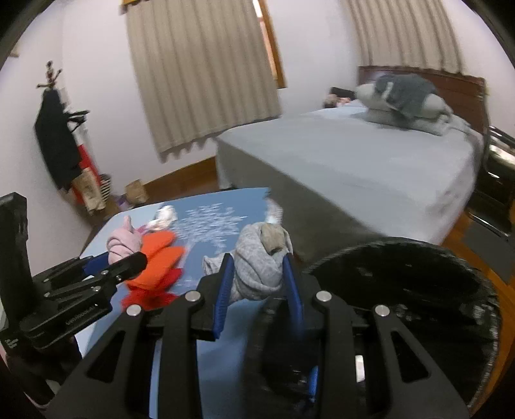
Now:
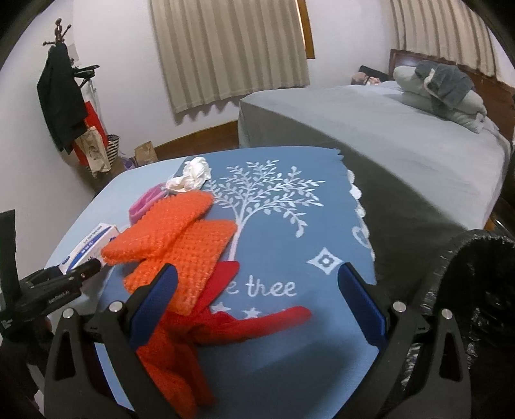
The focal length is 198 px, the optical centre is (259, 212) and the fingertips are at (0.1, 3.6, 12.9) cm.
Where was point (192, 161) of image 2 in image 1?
[163, 209]
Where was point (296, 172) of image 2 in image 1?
[231, 211]
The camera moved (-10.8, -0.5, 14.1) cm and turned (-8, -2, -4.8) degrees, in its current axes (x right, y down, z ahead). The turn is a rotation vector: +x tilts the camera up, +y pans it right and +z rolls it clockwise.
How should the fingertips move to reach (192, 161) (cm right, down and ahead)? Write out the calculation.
Same point in image 1: (163, 209)
Lens distortion: too large to triangulate
Depth: about 31.0 cm
Right of the camera: about -11.2 cm
Down from the camera: about -8.4 cm
Offset = (right, down, depth) - fingertips = (-11.2, -8.4, 31.0) - (0.1, 3.6, 12.9) = (-11.3, -12.0, 18.1) cm
Between the fingers? no
